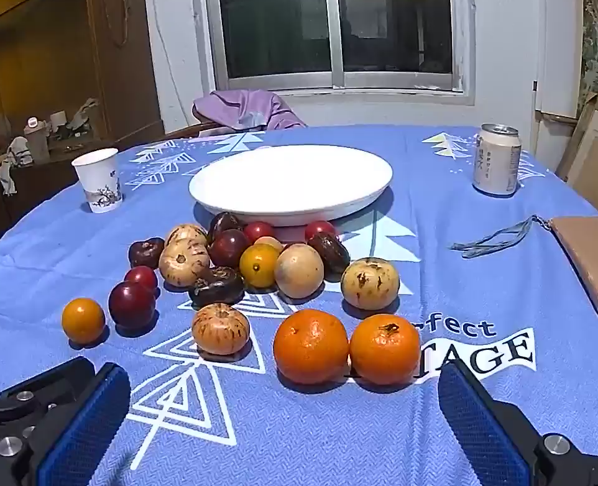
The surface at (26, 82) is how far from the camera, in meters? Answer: about 1.446 m
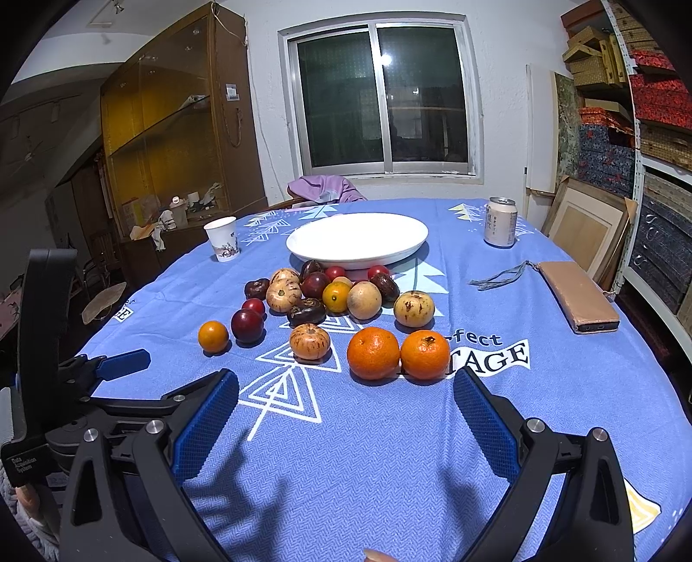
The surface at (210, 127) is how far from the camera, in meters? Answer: about 1.094 m
